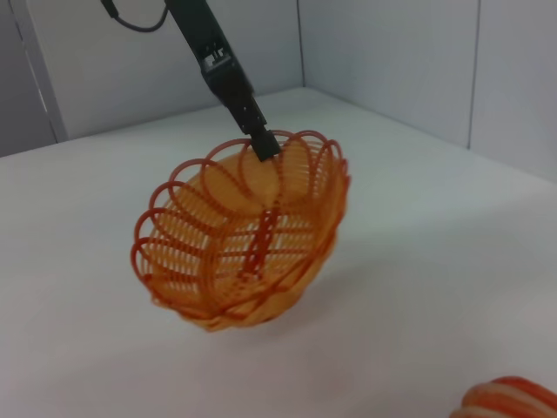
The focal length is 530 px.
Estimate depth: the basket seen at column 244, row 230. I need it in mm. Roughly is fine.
363 mm.
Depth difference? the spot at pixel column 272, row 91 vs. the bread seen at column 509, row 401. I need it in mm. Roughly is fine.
649 mm.
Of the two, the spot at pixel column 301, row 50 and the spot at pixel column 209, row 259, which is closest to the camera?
The spot at pixel column 209, row 259.
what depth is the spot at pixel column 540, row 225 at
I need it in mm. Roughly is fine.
442 mm.
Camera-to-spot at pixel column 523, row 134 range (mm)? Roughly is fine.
522 mm.
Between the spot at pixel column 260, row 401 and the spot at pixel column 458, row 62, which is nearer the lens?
The spot at pixel column 260, row 401.
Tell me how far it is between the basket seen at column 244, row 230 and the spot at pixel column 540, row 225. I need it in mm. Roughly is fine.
253 mm.
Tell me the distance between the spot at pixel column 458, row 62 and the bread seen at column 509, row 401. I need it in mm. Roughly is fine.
419 mm.
